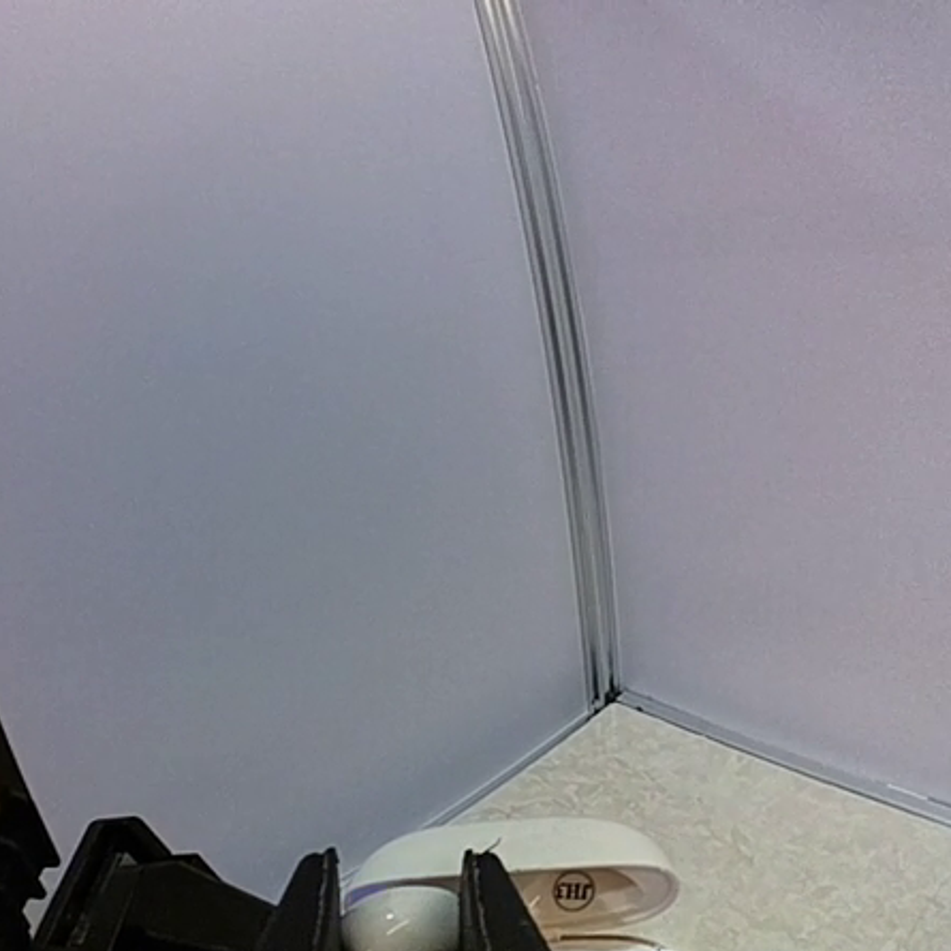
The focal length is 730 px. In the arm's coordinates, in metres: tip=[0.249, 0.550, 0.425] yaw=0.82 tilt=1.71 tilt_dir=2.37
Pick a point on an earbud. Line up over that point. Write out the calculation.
Earbud: at (402, 928)
Where the gripper would land: (402, 897)
Error right in the image ~ -0.001 m
Error up in the image ~ -0.005 m
Image right, in the arm's axes = (cos(yaw), sin(yaw)) = (cos(0.82), sin(0.82)) = (0.682, 0.731)
Image up, in the arm's axes = (-sin(yaw), cos(yaw)) = (-0.731, 0.682)
Move = error right * image right + error up * image up = -0.001 * (0.682, 0.731) + (-0.005) * (-0.731, 0.682) = (0.003, -0.004) m
New position = tip + move = (0.249, 0.550) + (0.003, -0.004) = (0.252, 0.546) m
Distance to move = sqrt(0.003**2 + (-0.004)**2) = 0.005 m
Lined up before moving (within 0.02 m)? 0.005 < 0.02, so yes
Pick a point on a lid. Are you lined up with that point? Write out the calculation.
Lid: at (593, 877)
Where the gripper would land: (402, 897)
Error right in the image ~ 0.028 m
Error up in the image ~ 0.010 m
Image right, in the arm's axes = (cos(yaw), sin(yaw)) = (cos(0.82), sin(0.82)) = (0.682, 0.731)
Image up, in the arm's axes = (-sin(yaw), cos(yaw)) = (-0.731, 0.682)
Move = error right * image right + error up * image up = 0.028 * (0.682, 0.731) + 0.010 * (-0.731, 0.682) = (0.012, 0.027) m
New position = tip + move = (0.249, 0.550) + (0.012, 0.027) = (0.261, 0.577) m
Distance to move = sqrt(0.012**2 + 0.027**2) = 0.030 m
Lined up (within 0.02 m)? 0.030 >= 0.02, so no
